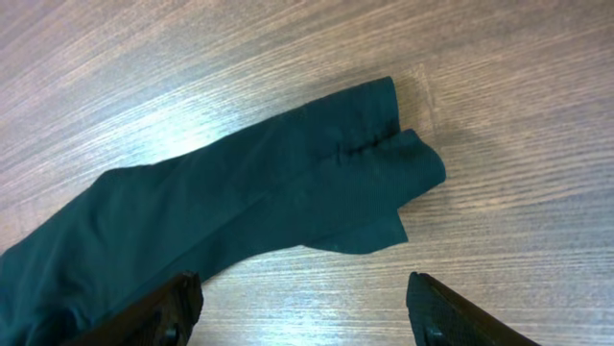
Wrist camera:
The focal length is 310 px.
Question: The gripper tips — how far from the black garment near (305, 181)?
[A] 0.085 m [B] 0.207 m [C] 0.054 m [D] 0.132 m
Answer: D

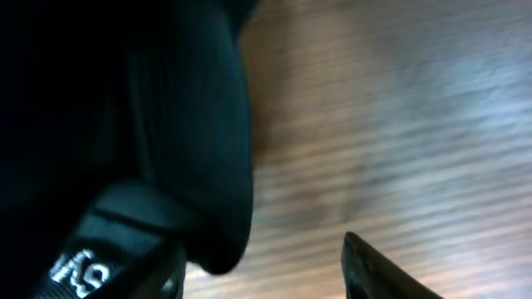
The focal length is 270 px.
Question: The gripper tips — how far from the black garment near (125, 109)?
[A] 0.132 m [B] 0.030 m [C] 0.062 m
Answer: C

